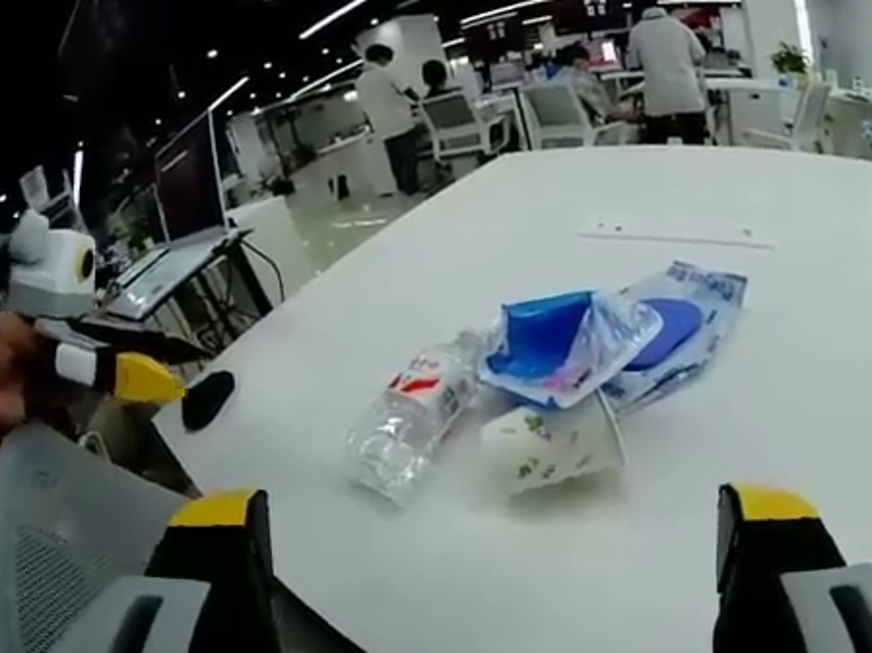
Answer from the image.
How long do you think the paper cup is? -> 8.2 centimeters.
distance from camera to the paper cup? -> 24.0 centimeters.
